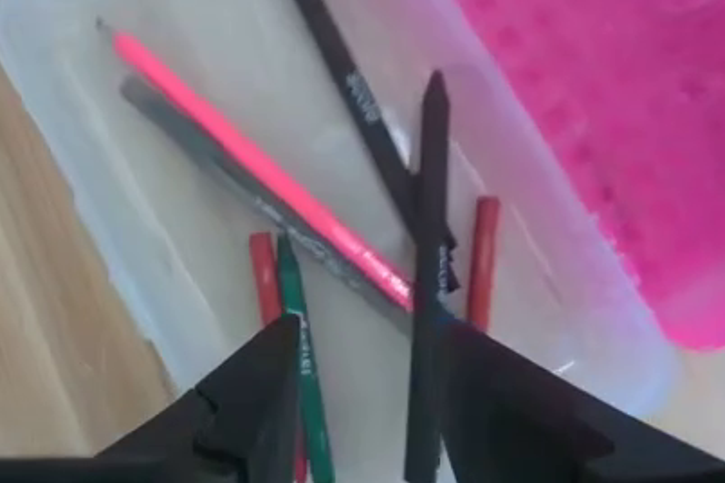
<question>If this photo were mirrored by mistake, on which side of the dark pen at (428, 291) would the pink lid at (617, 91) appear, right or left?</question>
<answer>left</answer>
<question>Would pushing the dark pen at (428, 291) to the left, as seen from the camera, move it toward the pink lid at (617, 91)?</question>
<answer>no</answer>
